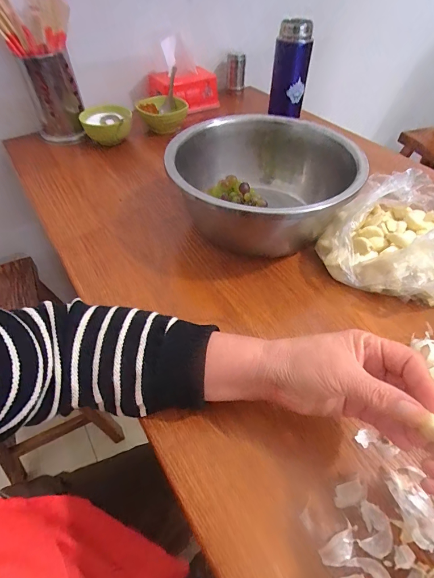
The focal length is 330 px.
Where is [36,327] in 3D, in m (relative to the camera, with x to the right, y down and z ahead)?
(-0.156, 0.034, 0.282)

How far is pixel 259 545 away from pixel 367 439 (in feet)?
0.440

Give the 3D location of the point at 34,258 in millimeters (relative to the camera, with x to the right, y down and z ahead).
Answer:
(-503, -85, 899)

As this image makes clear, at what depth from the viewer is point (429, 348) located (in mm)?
349

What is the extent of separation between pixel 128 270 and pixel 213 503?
11.82 inches

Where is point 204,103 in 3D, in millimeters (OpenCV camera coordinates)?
(-33, -485, 854)

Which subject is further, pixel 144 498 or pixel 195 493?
pixel 144 498

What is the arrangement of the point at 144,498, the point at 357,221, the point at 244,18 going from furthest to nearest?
the point at 244,18 → the point at 144,498 → the point at 357,221

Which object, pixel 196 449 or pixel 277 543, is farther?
pixel 196 449

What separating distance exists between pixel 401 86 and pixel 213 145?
125.7 cm

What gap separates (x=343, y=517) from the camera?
266 millimetres

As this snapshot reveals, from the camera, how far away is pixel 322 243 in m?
0.454

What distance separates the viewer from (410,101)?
140.5 centimetres

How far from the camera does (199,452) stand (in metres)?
0.303

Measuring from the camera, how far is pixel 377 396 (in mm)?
238

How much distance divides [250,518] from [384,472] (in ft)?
0.410

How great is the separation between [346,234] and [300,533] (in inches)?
12.82

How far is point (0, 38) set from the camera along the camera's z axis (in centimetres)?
56.7

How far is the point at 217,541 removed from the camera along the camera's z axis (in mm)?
260

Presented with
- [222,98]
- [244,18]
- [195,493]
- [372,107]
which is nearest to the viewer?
[195,493]

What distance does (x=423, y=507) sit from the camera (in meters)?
0.272

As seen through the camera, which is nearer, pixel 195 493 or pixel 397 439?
pixel 397 439

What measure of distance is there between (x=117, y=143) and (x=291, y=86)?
369 millimetres
